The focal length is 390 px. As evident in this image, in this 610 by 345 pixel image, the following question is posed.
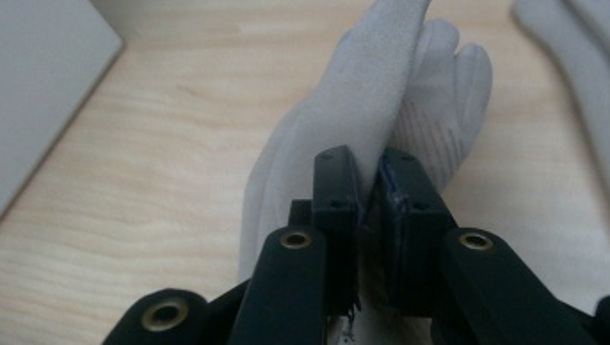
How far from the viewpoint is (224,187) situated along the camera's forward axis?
209 mm

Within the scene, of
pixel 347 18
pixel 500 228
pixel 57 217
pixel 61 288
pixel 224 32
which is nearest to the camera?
pixel 500 228

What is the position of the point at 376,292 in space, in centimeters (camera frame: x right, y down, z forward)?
(1.7, 2.8, 8.9)

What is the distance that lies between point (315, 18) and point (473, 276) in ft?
0.785

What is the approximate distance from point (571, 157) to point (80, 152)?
279 mm

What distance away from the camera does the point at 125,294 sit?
192mm

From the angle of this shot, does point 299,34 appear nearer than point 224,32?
Yes

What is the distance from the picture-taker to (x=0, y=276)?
0.220 m

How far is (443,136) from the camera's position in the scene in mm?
141

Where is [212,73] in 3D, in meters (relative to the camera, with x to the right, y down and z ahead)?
(-0.062, -0.067, 0.264)

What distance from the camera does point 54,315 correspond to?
0.197 meters

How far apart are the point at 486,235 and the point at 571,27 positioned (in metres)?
0.176

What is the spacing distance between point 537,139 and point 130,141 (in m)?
0.231

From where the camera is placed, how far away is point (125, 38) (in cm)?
31.7

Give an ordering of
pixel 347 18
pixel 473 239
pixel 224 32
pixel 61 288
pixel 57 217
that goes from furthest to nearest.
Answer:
1. pixel 224 32
2. pixel 347 18
3. pixel 57 217
4. pixel 61 288
5. pixel 473 239

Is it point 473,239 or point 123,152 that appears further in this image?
point 123,152

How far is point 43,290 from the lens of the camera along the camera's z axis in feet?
0.678

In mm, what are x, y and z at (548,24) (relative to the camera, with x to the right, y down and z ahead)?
(130, -79, 196)

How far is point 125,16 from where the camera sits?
33.6 centimetres

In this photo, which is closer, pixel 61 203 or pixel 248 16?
pixel 61 203

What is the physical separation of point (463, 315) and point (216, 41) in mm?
263

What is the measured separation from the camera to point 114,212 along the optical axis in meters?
0.222

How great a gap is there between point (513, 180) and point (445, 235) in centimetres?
11.6
